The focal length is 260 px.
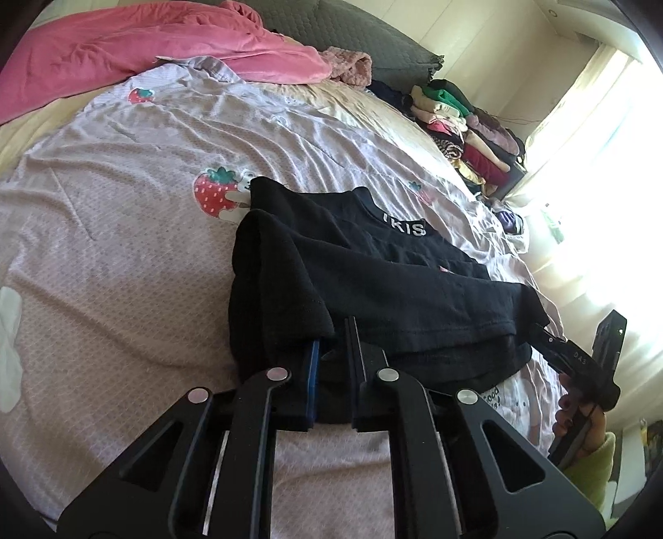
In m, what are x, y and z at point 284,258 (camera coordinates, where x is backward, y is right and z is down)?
(-0.133, -0.024, -0.003)

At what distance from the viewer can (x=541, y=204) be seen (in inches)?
55.82

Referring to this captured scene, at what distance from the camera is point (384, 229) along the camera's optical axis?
1.028 feet

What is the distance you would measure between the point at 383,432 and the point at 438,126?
1806 mm

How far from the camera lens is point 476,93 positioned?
1.814 m

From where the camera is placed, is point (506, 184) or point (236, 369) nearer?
point (236, 369)

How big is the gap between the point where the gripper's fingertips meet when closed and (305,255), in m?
0.052

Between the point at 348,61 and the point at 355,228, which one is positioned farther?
the point at 348,61

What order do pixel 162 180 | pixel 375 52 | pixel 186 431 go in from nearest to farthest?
pixel 186 431
pixel 162 180
pixel 375 52

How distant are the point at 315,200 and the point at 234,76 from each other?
1.641 ft

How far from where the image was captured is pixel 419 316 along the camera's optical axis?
18.7cm

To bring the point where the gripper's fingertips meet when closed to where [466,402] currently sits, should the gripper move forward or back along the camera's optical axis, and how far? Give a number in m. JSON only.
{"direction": "back", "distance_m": 0.071}

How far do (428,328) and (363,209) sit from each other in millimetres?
172

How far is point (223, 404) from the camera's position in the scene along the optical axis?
65 millimetres

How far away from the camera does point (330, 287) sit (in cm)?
16.0

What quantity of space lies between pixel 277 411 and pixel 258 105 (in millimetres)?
496

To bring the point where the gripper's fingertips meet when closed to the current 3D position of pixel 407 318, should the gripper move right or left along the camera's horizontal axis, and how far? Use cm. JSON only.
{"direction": "right", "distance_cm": 5.6}

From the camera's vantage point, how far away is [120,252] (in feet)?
0.471

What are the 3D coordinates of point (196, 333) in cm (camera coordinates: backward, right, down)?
(-14.2, -8.5, 4.3)

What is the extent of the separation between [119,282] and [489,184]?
2.148 m

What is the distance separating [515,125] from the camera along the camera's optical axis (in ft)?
5.378

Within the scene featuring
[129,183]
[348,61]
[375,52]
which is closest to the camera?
[129,183]

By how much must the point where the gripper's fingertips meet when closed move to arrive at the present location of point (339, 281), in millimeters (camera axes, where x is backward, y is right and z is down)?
(-36, 6, -24)

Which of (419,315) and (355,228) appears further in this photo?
(355,228)

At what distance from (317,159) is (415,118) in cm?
162.3

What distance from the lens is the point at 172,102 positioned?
30.2 cm

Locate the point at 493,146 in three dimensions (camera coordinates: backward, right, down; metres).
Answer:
(-1.504, 1.234, -0.899)
